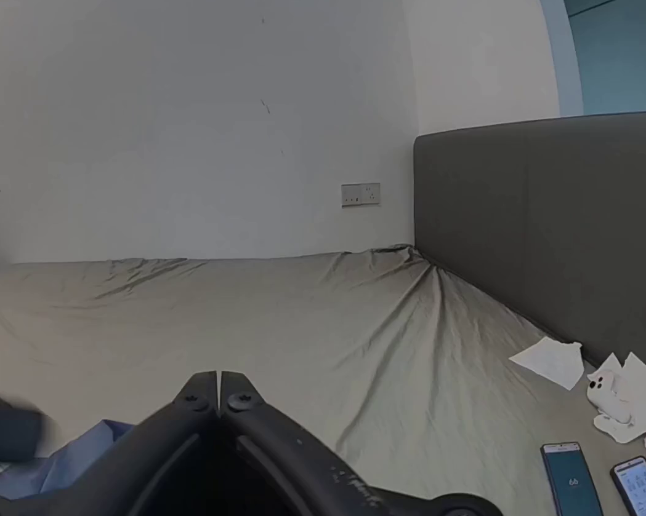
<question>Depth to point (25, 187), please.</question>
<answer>119.4 cm.</answer>
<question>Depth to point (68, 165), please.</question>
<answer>122.3 cm.</answer>
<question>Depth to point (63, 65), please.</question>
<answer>109.2 cm.</answer>
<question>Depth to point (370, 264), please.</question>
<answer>139.6 cm.</answer>
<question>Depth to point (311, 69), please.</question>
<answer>134.7 cm.</answer>
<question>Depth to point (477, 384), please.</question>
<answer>62.9 cm.</answer>
